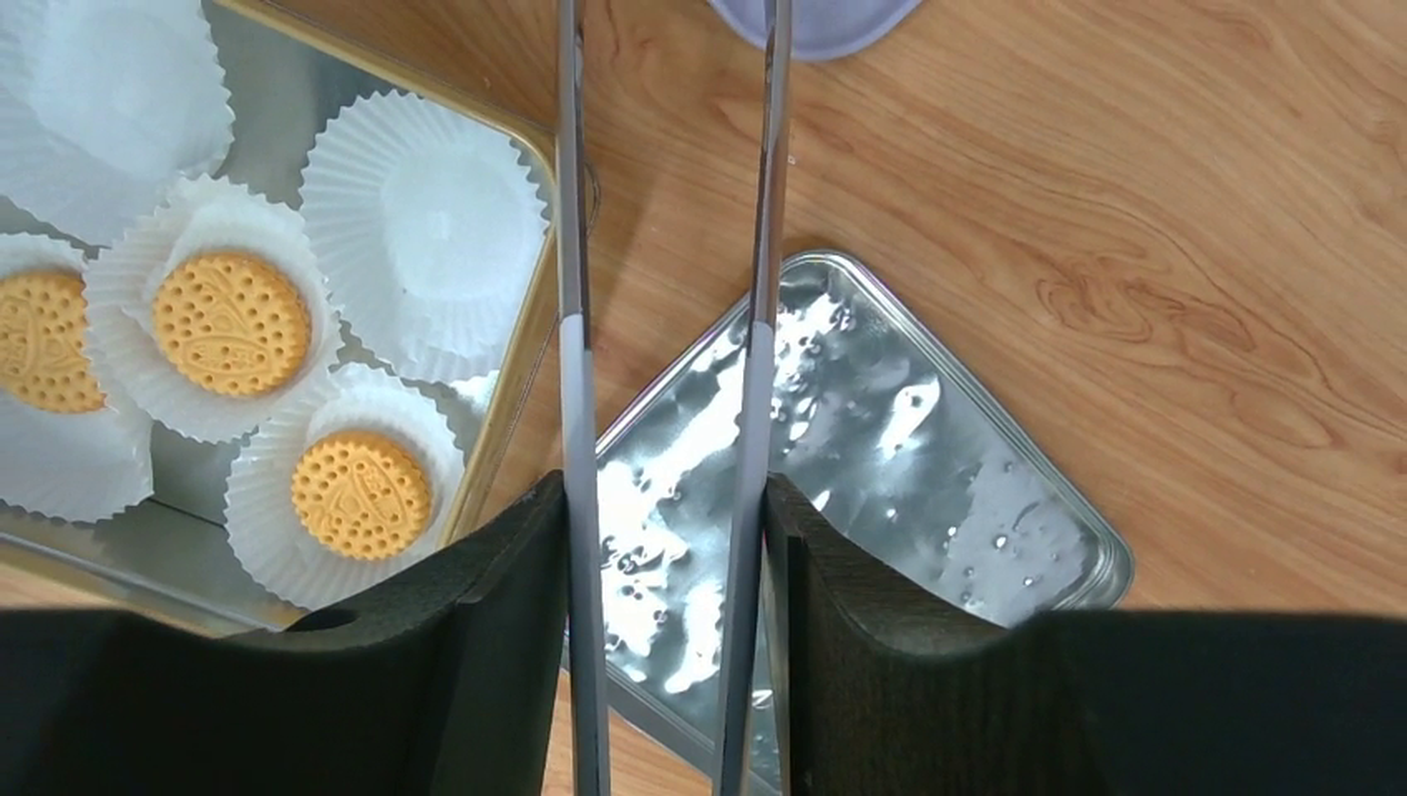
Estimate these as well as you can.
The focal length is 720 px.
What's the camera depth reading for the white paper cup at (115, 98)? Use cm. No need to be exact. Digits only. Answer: 22
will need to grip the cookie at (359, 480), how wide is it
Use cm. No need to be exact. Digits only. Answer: 5
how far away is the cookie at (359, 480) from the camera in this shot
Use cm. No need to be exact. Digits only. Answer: 25
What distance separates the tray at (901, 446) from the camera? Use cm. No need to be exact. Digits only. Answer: 26
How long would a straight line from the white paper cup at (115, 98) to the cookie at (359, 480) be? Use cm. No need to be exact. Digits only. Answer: 14
